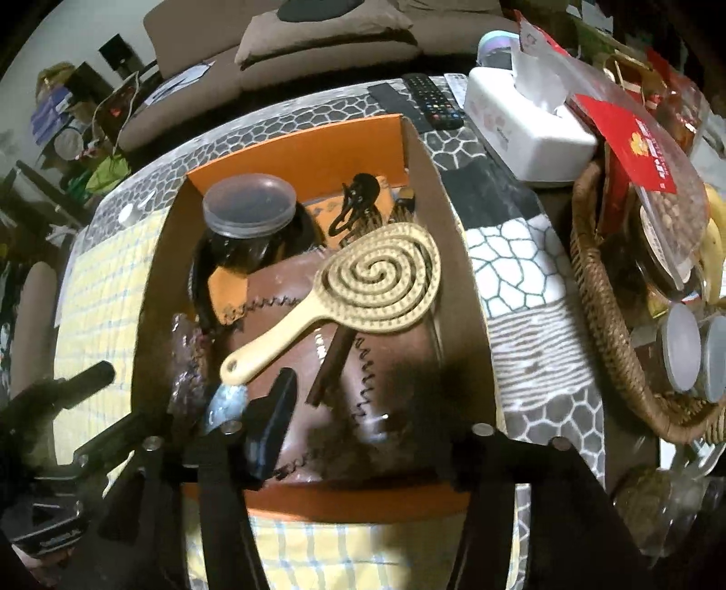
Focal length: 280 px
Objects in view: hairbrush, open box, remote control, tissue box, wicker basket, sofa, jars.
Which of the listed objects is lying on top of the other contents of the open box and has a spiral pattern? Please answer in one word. Hairbrush
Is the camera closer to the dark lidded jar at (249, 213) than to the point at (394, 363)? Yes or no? No.
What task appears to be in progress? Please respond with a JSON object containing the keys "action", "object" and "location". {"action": "picking up or placing", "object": "cream spiral hairbrush", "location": "open box"}
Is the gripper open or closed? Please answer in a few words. The gripper is open.
